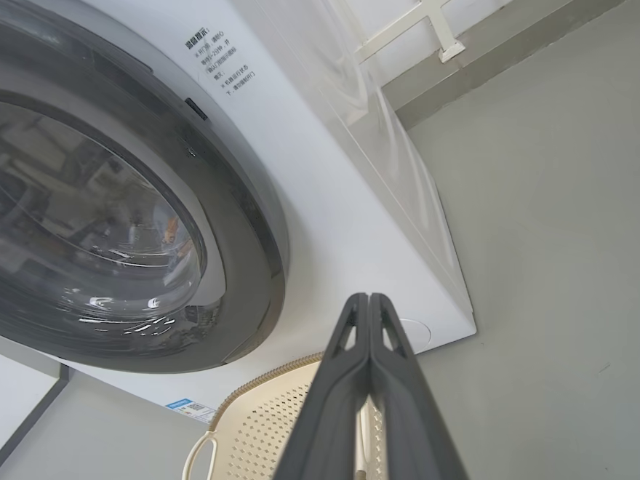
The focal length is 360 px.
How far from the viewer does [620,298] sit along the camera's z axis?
14.39 inches

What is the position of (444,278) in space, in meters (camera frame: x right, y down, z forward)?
(0.147, 0.046, 0.399)

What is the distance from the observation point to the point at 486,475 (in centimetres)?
35.3

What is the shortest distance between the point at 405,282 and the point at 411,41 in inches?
32.04

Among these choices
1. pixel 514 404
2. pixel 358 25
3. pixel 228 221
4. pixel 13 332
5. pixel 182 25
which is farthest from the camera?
pixel 358 25

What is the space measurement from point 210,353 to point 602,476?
430 millimetres

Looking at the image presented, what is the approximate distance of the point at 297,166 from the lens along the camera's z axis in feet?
1.009

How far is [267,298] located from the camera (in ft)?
1.149

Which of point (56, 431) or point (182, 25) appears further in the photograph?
point (56, 431)

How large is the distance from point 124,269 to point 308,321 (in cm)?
26.2

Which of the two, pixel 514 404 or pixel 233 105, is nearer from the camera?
pixel 233 105

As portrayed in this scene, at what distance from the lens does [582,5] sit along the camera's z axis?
0.728m

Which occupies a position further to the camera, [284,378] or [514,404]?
[284,378]

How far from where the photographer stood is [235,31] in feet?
0.813

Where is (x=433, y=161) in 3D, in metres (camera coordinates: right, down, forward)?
(0.263, -0.182, 0.791)

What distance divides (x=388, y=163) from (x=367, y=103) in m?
0.105

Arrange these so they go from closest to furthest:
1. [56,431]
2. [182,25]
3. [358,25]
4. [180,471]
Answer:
[182,25]
[180,471]
[358,25]
[56,431]

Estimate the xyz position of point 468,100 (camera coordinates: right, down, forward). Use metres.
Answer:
(0.388, -0.364, 0.881)

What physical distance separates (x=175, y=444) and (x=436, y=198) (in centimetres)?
73.4

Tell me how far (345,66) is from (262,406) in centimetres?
50.1

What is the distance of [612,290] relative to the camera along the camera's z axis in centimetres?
37.7

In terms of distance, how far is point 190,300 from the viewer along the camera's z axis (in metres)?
0.416

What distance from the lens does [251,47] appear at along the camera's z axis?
25.3 cm
